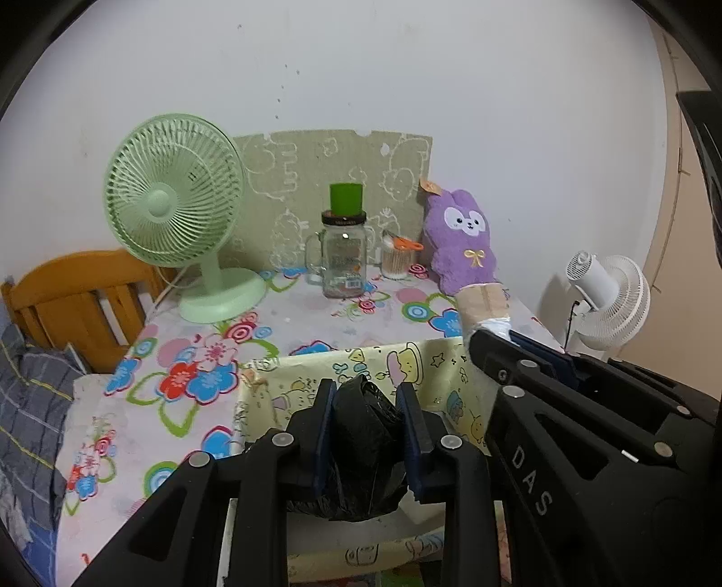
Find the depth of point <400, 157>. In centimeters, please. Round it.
48 centimetres
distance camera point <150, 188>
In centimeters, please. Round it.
23 centimetres
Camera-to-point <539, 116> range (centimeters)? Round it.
43 centimetres
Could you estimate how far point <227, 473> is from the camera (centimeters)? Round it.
7 centimetres
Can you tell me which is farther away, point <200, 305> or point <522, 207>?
point <522, 207>
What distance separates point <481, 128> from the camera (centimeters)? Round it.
46 centimetres
